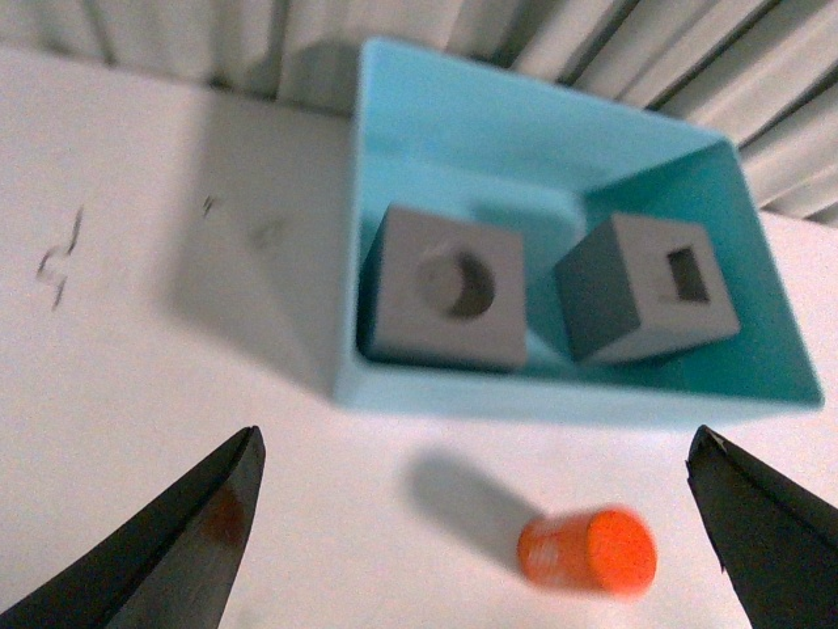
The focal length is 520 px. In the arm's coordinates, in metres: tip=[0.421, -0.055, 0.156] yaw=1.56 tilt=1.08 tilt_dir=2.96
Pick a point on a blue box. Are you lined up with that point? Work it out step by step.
Blue box: at (597, 167)
Spot straight below the gripper: (298, 558)
Gap right in the image ≈ 0.208 m
Gap up in the image ≈ 0.313 m
Image right, in the arm's axes = (cos(yaw), sin(yaw)) = (cos(1.56), sin(1.56)) = (0.011, 1.000)
Image up, in the arm's axes = (-sin(yaw), cos(yaw)) = (-1.000, 0.011)
Move = gap right * image right + gap up * image up = 0.208 * (0.011, 1.000) + 0.313 * (-1.000, 0.011) = (-0.311, 0.211) m
New position = tip + move = (0.421, -0.055) + (-0.311, 0.211) = (0.110, 0.156) m
Distance to move = sqrt((-0.311)^2 + 0.211^2) = 0.376 m
Lined up (within 0.02 m)? 0.376 >= 0.02, so no
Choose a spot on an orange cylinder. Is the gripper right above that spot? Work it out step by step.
Orange cylinder: at (595, 551)
Spot straight below the gripper: (298, 558)
Gap right in the image ≈ 0.137 m
Gap up in the image ≈ 0.000 m
Image right, in the arm's axes = (cos(yaw), sin(yaw)) = (cos(1.56), sin(1.56)) = (0.011, 1.000)
Image up, in the arm's axes = (-sin(yaw), cos(yaw)) = (-1.000, 0.011)
Move = gap right * image right + gap up * image up = 0.137 * (0.011, 1.000) + 0.000 * (-1.000, 0.011) = (0.002, 0.137) m
New position = tip + move = (0.421, -0.055) + (0.002, 0.137) = (0.423, 0.082) m
Distance to move = sqrt(0.002^2 + 0.137^2) = 0.137 m
Lined up (within 0.02 m)? 0.137 >= 0.02, so no
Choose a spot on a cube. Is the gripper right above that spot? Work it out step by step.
Cube: at (642, 285)
Spot straight below the gripper: (298, 558)
Gap right in the image ≈ 0.196 m
Gap up in the image ≈ 0.169 m
Image right, in the arm's axes = (cos(yaw), sin(yaw)) = (cos(1.56), sin(1.56)) = (0.011, 1.000)
Image up, in the arm's axes = (-sin(yaw), cos(yaw)) = (-1.000, 0.011)
Move = gap right * image right + gap up * image up = 0.196 * (0.011, 1.000) + 0.169 * (-1.000, 0.011) = (-0.167, 0.198) m
New position = tip + move = (0.421, -0.055) + (-0.167, 0.198) = (0.254, 0.143) m
Distance to move = sqrt((-0.167)^2 + 0.198^2) = 0.259 m
Lined up (within 0.02 m)? 0.259 >= 0.02, so no
